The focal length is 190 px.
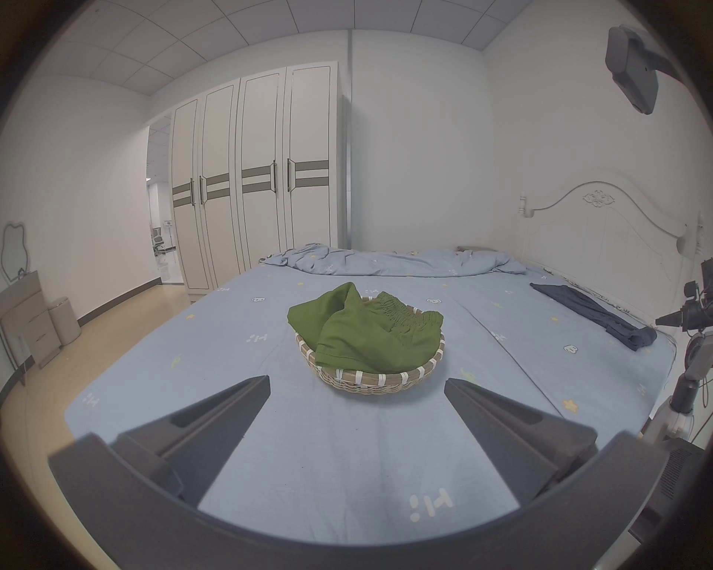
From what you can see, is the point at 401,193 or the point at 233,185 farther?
the point at 401,193

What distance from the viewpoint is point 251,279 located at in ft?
2.835

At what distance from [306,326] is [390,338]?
0.439 ft

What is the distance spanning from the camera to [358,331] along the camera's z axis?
254 mm

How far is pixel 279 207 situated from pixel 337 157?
22.09 inches

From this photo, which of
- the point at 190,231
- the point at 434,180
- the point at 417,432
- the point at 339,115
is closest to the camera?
the point at 417,432

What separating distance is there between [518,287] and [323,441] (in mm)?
1004

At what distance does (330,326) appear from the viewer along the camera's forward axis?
10.23 inches

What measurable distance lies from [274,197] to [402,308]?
1.331 m

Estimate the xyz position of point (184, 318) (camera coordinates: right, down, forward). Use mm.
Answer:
(-558, 109, 489)

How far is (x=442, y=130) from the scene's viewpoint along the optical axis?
1.489 meters

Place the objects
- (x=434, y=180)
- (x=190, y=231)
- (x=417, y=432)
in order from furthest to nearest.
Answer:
1. (x=434, y=180)
2. (x=190, y=231)
3. (x=417, y=432)

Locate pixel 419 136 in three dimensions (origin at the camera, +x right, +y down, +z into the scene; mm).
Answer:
(616, -1457, 1532)

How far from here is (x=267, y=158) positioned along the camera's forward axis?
3.872ft

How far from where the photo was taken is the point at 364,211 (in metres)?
1.819

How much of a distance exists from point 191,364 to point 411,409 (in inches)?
17.53

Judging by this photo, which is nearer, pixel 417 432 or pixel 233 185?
pixel 417 432

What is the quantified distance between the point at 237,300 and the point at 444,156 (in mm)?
2117

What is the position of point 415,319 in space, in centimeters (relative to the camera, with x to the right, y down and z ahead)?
(12.2, 7.1, 38.0)

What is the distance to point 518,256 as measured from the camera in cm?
134.3

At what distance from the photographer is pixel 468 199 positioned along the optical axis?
1.738 m

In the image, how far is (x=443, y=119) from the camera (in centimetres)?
144.3
